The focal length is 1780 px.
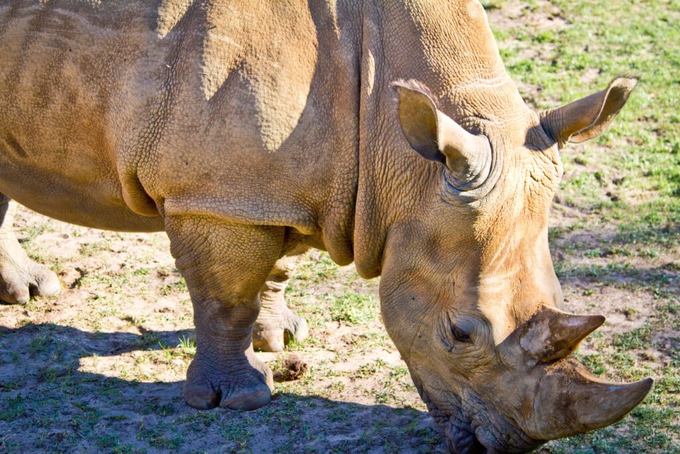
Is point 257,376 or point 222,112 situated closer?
point 222,112

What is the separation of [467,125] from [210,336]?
281 cm

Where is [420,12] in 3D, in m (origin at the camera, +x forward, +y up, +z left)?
(9.52, 1.14, -0.43)

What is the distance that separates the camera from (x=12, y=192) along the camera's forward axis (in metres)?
11.8

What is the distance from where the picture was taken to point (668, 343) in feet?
41.3

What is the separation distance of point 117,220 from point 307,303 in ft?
9.18

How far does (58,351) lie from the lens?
487 inches

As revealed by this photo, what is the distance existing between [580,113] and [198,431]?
313 centimetres

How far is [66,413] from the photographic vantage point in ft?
35.5

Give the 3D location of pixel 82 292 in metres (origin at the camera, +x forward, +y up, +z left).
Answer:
(14.17, -0.52, 2.05)

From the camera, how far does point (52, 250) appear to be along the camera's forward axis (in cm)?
1541

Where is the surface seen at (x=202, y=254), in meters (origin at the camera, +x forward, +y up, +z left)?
(10.32, -0.16, 0.79)

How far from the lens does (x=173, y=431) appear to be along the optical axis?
10484mm

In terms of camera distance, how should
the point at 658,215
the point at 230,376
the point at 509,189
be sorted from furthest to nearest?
1. the point at 658,215
2. the point at 230,376
3. the point at 509,189

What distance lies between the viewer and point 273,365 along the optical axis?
12297 millimetres

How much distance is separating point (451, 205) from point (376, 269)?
4.61ft

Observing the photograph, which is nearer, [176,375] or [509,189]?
[509,189]

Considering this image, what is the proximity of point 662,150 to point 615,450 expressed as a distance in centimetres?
929

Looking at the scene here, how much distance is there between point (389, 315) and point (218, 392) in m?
1.97

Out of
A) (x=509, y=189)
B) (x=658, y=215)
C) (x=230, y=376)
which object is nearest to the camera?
(x=509, y=189)

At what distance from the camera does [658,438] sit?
1023 cm

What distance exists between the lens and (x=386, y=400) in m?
11.3

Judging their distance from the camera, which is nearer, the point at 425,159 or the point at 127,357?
the point at 425,159
